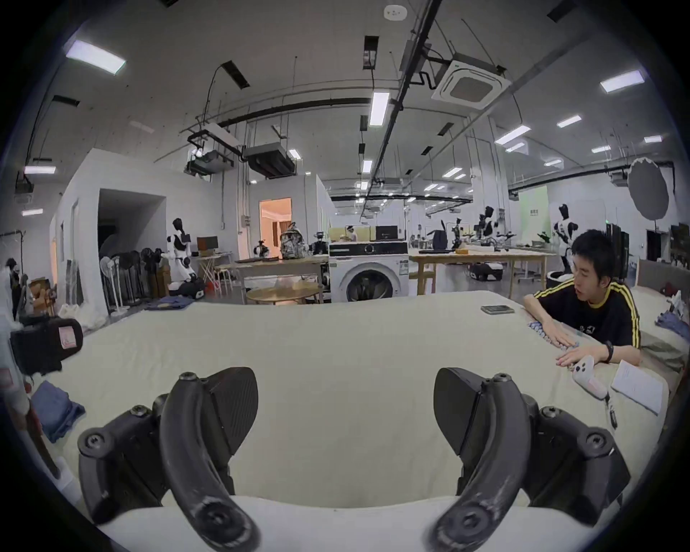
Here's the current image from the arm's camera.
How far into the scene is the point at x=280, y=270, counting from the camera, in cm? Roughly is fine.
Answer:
166 cm
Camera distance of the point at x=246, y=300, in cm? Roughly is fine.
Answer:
185 cm
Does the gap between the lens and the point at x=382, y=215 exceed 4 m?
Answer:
yes
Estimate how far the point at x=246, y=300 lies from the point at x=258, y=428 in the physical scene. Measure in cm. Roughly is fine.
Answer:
177 cm
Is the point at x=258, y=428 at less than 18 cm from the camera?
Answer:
no
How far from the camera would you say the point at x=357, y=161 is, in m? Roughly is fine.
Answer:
8.20 m
